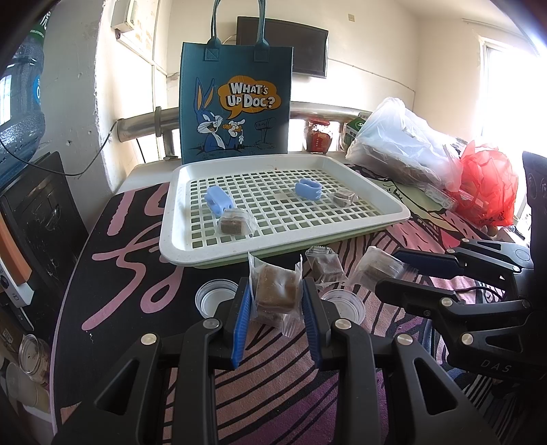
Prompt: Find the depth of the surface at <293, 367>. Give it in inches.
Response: The surface at <293, 367> lies at roughly 5.1 in from the camera.

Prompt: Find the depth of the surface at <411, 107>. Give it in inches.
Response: The surface at <411, 107> lies at roughly 75.0 in from the camera.

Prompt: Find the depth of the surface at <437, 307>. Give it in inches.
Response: The surface at <437, 307> lies at roughly 3.4 in from the camera.

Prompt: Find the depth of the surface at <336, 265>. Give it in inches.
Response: The surface at <336, 265> lies at roughly 7.7 in from the camera.

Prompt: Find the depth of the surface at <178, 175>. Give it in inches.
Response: The surface at <178, 175> lies at roughly 12.1 in from the camera.

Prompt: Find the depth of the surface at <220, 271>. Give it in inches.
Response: The surface at <220, 271> lies at roughly 7.9 in from the camera.

